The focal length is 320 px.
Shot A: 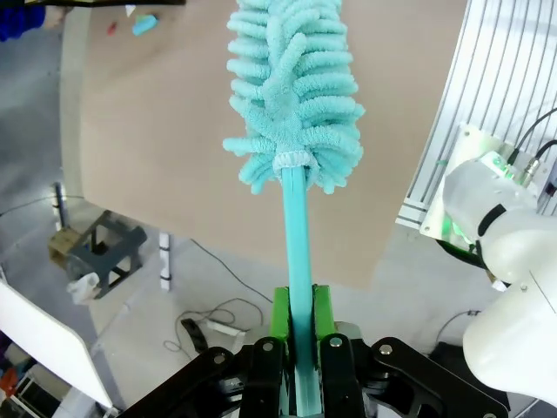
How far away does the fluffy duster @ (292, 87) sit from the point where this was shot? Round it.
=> 12 centimeters
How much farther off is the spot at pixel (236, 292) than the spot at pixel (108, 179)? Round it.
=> 122 centimeters
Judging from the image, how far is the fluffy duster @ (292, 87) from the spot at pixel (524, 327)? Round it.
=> 35 centimeters
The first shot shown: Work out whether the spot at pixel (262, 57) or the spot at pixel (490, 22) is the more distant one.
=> The spot at pixel (490, 22)
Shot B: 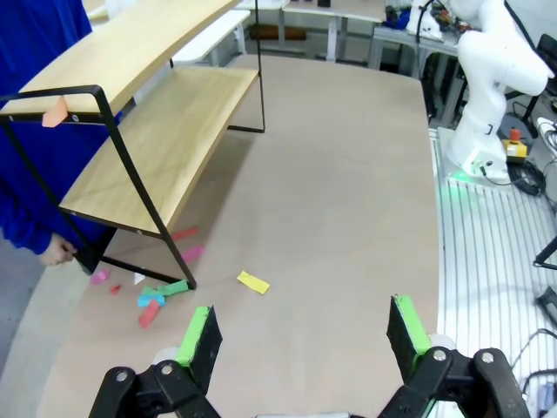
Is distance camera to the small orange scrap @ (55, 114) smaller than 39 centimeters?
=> Yes
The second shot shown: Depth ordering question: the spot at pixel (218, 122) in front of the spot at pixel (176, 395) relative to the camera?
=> No
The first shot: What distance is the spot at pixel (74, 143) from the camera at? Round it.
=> 161 centimeters
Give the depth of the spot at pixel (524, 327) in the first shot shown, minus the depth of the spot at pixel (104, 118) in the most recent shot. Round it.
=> 4 centimeters
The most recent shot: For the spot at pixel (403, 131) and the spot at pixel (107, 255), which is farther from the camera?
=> The spot at pixel (403, 131)
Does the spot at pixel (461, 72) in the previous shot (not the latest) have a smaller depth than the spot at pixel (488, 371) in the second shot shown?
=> No
